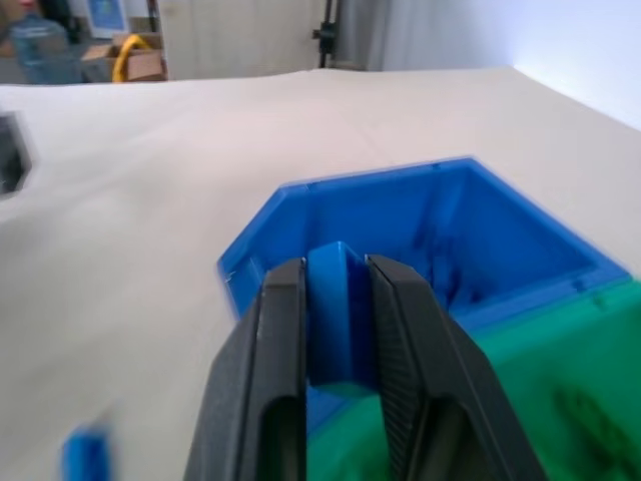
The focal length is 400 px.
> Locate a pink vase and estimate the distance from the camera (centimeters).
can't see any pink vase
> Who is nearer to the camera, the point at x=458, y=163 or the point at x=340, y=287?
the point at x=340, y=287
